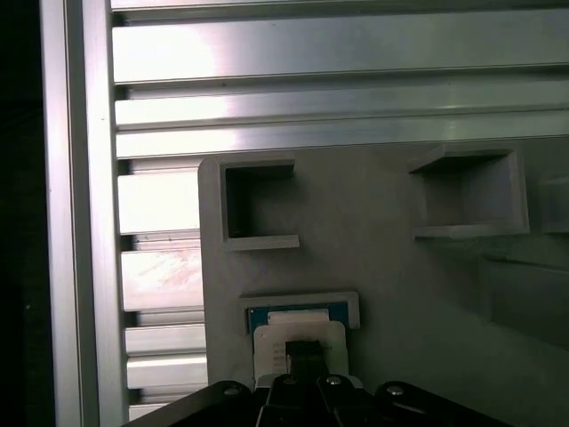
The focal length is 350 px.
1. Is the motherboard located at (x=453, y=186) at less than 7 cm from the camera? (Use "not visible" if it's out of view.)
not visible
2. Find any fixture. Give the pixel, then the depth in cm. (Use "not visible" if it's out of view.)
(x=381, y=267), 17.9 cm
